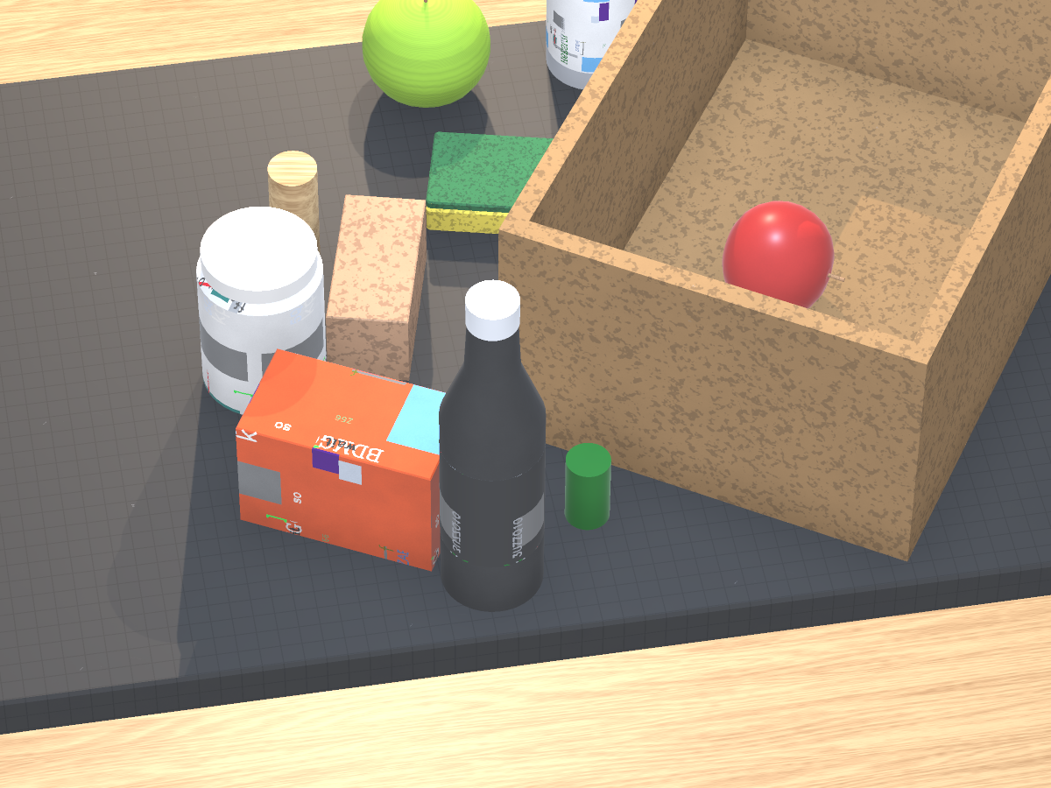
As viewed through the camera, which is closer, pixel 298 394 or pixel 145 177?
pixel 298 394

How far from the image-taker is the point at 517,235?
2834 mm

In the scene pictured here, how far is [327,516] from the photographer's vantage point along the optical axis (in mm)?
2883

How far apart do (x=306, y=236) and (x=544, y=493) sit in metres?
0.219

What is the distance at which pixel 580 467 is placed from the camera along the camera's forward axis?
288.0 centimetres

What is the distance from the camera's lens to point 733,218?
10.094ft

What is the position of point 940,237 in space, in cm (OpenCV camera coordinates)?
(25.6, -9.6, 306.7)

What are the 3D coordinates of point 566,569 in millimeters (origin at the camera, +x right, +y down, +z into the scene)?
(24, 102, 2889)

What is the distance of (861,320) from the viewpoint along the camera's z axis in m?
3.020

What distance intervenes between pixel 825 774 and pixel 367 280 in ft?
2.723

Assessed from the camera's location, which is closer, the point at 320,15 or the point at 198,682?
the point at 198,682

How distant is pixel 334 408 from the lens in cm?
286.3

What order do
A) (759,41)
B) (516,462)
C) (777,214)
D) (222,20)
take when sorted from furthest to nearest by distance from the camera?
1. (222,20)
2. (759,41)
3. (777,214)
4. (516,462)

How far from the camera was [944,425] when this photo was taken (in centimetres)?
287.5

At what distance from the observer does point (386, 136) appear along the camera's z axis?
10.259ft

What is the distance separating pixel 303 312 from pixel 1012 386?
43.2cm

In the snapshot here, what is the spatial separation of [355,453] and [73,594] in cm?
18.7
